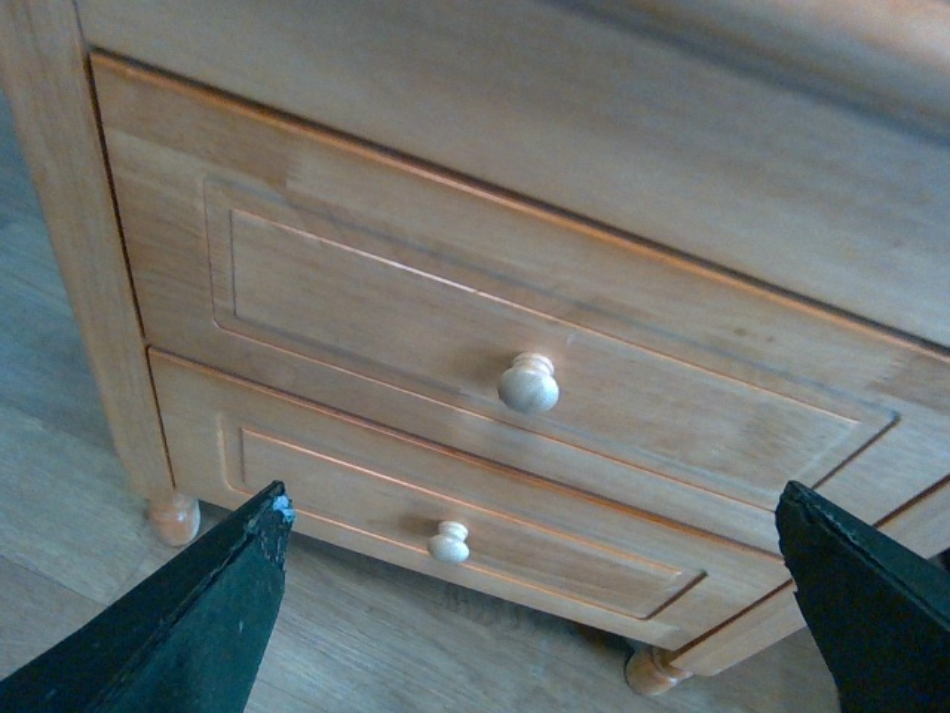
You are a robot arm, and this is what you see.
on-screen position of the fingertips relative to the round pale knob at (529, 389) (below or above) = below
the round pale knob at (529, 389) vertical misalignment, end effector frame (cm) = down 5.8
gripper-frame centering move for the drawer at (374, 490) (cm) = left 6.8 / down 17.0
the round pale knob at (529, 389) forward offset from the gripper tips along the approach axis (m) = 0.125
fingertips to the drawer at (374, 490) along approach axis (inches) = 7.4
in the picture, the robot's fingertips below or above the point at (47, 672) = above
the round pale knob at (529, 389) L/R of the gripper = right
